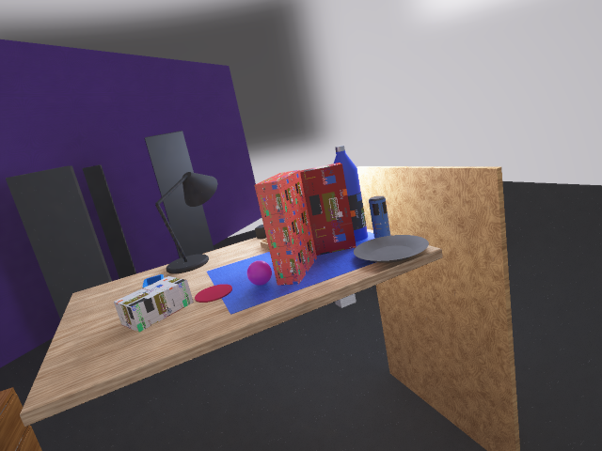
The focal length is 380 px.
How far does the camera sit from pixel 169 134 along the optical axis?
254.4 centimetres

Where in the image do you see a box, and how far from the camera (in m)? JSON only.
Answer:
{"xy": [287, 225], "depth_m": 0.951}

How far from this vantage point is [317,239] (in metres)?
1.164

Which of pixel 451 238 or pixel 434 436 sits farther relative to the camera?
pixel 434 436

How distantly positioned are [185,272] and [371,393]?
1160 millimetres

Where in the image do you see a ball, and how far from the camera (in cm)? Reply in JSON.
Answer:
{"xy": [259, 272], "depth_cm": 99.5}

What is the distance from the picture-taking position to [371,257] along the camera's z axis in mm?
1056

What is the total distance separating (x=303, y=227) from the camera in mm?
1063

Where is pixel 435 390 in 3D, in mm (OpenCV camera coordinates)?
(589, 721, 1641)

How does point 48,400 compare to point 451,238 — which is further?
point 451,238

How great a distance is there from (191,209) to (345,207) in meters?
1.782

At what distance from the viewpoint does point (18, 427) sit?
1.207 meters

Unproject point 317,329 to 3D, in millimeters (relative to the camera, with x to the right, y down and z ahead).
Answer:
(112, 706, 2554)

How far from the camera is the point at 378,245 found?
3.701 feet

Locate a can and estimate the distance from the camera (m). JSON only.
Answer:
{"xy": [379, 216], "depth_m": 1.181}

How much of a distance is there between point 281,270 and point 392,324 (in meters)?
1.029

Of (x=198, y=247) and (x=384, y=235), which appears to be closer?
(x=384, y=235)

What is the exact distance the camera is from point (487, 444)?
1430mm

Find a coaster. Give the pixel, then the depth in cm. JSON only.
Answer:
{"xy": [213, 293], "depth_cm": 102.9}

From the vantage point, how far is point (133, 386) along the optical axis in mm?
2326

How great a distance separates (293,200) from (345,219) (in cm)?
22.2
